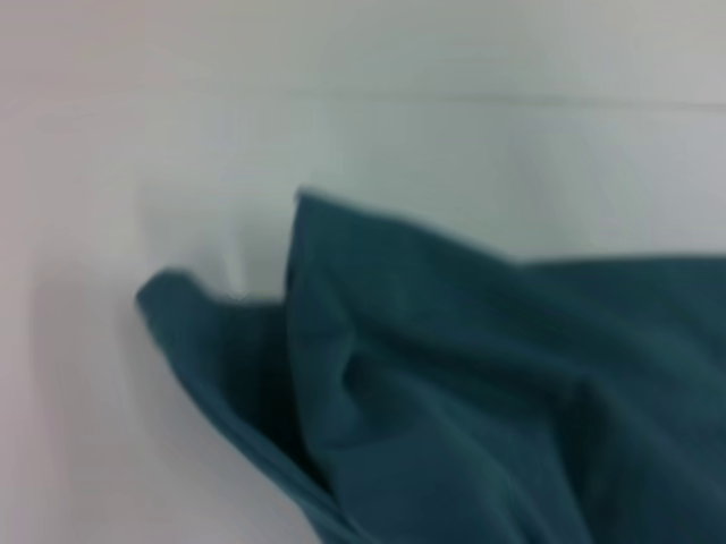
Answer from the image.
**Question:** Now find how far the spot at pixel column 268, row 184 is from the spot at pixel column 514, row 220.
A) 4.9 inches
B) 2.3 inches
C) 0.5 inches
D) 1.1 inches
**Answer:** A

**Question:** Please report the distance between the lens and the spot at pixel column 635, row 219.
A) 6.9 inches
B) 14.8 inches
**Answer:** B

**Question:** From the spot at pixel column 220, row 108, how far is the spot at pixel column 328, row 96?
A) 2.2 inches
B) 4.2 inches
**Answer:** A

